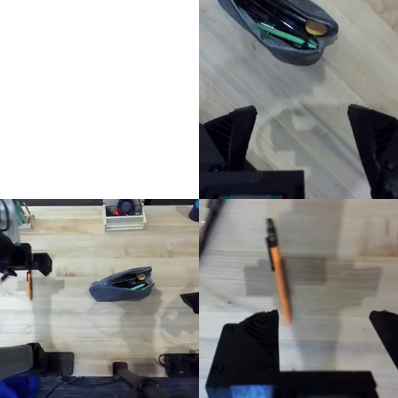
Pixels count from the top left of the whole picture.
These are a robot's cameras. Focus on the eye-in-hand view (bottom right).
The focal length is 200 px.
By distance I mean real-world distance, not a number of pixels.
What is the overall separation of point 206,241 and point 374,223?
208 mm

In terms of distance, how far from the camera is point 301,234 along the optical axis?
0.828 ft

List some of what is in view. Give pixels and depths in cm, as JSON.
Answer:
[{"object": "dark pen", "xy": [203, 233], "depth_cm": 23.2}]

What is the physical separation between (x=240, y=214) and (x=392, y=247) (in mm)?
195

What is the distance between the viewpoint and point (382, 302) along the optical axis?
304 millimetres

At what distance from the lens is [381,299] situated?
0.302 m

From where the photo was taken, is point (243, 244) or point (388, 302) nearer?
point (243, 244)

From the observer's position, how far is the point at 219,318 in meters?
0.292

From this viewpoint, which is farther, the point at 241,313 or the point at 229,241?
the point at 241,313

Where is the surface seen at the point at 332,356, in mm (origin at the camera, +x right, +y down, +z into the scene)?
(55, 97, 340)

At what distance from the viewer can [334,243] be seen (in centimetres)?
26.1

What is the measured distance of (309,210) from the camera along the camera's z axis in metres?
0.241

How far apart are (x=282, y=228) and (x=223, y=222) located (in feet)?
0.237

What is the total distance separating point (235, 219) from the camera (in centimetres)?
23.7

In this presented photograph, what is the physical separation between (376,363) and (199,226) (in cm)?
34.2

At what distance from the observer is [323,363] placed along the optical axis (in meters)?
0.344

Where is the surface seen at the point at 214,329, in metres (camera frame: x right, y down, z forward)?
(-0.129, 0.047, 0.299)

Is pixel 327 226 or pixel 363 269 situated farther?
pixel 363 269
